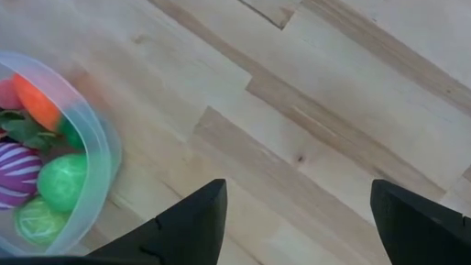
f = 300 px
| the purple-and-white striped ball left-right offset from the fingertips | left by 24cm |
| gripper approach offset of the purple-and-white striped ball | 13cm |
